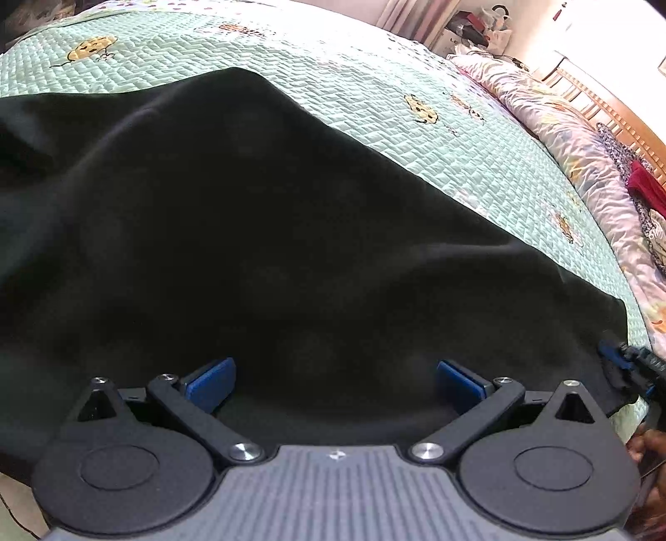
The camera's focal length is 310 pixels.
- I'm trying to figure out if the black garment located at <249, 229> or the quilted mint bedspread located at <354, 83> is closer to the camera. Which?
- That would be the black garment.
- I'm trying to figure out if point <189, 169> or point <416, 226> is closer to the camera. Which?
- That would be point <189, 169>.
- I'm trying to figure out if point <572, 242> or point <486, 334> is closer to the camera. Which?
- That would be point <486, 334>.
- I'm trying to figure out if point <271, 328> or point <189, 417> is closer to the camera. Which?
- That would be point <189, 417>.
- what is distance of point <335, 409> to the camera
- Maybe 15.7 centimeters.
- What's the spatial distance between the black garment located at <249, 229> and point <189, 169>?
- 5.6 centimeters
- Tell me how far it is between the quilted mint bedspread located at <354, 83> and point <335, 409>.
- About 49.4 centimeters.
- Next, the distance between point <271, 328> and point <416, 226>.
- Somewhere around 13.8 centimeters.
